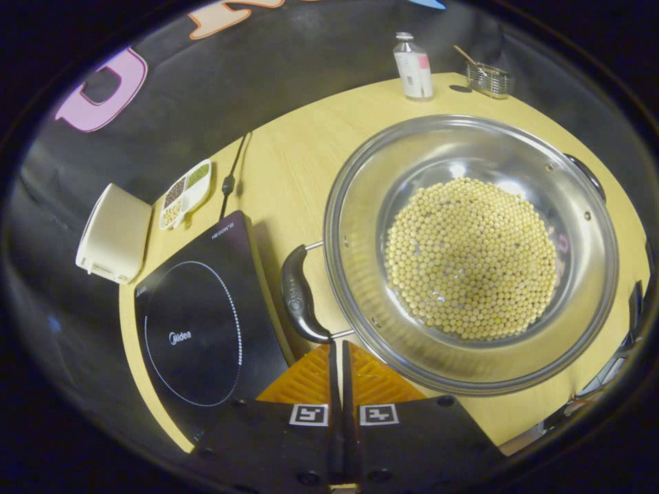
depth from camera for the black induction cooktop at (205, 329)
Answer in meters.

The depth of the black induction cooktop at (205, 329) is 0.191 m.

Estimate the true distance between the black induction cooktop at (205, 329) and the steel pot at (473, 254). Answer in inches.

In the real scene, the black induction cooktop at (205, 329) and the steel pot at (473, 254) are separated by 11.5 in, point to point.

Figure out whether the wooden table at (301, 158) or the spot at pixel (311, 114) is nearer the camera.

Between the spot at pixel (311, 114) and the wooden table at (301, 158), the lens is nearest to the wooden table at (301, 158).

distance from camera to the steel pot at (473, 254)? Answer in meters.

In camera coordinates, the steel pot at (473, 254) has a depth of 0.190 m.

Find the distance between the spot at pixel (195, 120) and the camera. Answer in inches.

The range from the camera to the spot at pixel (195, 120) is 13.4 in.

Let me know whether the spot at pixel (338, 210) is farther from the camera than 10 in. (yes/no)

no

